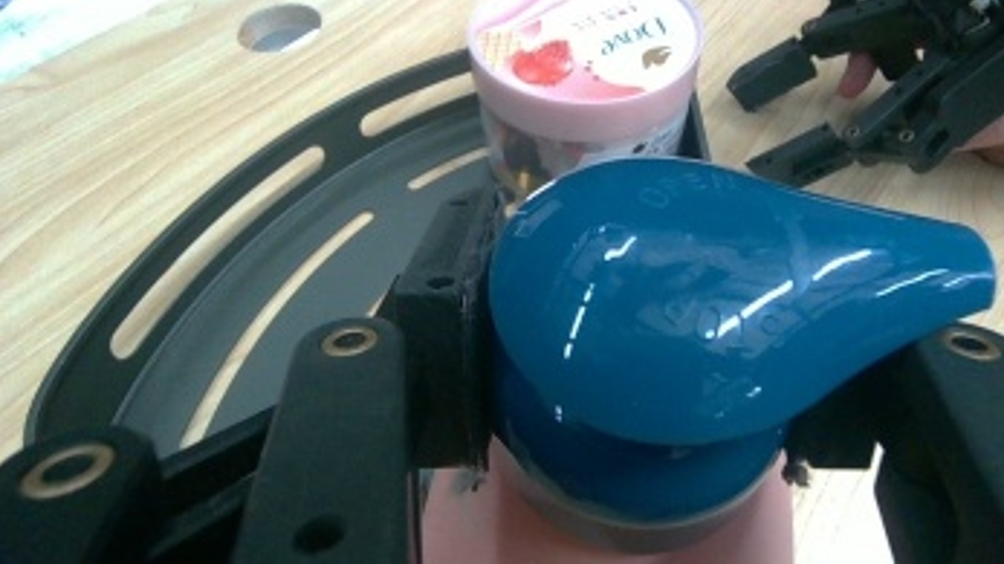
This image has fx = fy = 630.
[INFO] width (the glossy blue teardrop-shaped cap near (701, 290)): 32 millimeters
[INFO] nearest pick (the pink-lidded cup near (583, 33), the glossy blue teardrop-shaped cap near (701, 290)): The glossy blue teardrop-shaped cap
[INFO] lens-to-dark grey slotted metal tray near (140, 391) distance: 230 millimeters
